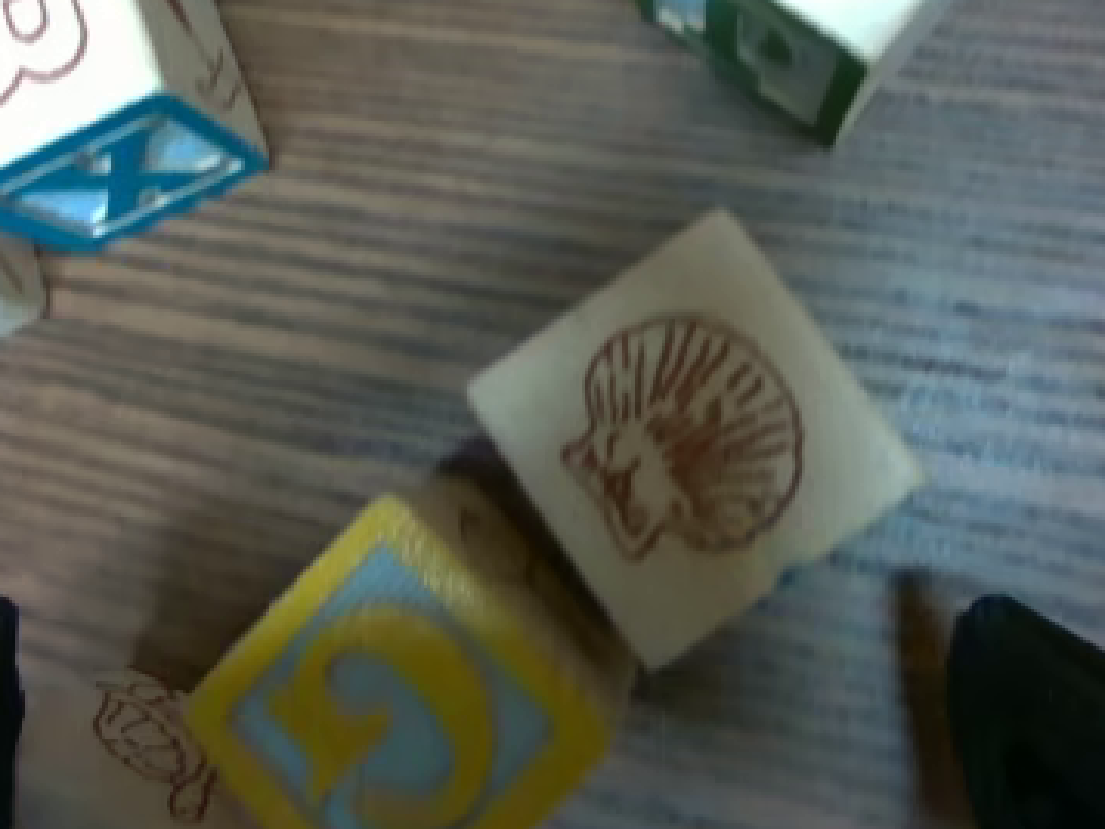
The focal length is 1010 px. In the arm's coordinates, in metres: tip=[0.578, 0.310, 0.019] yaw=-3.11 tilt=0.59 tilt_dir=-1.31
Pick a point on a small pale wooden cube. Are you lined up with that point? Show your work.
Small pale wooden cube: pixel (691, 434)
Where the gripper would land: (506, 645)
Error right in the image ~ 0.018 m
Error up in the image ~ 0.020 m
Image right, in the arm's axes = (cos(yaw), sin(yaw)) = (cos(-3.11), sin(-3.11)) = (-1.000, -0.032)
Image up, in the arm's axes = (-sin(yaw), cos(yaw)) = (0.032, -1.000)
Move = error right * image right + error up * image up = 0.018 * (-1.000, -0.032) + 0.020 * (0.032, -1.000) = (-0.017, -0.021) m
Goal = tip + move = (0.578, 0.310) + (-0.017, -0.021) = (0.561, 0.289) m
Distance to move = sqrt((-0.017)**2 + (-0.021)**2) = 0.027 m
Lined up (within 0.02 m)? 0.027 >= 0.02, so no
